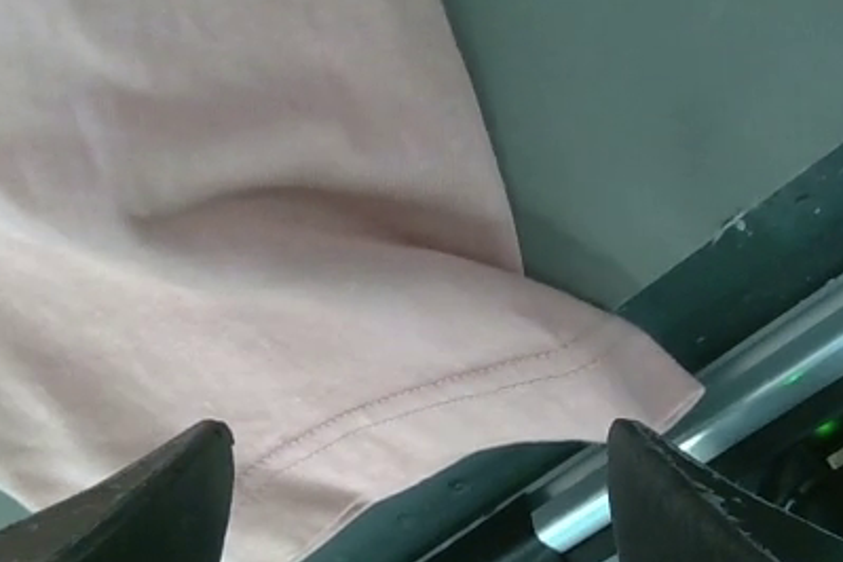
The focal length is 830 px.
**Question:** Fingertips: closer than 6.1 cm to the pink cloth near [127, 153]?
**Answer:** no

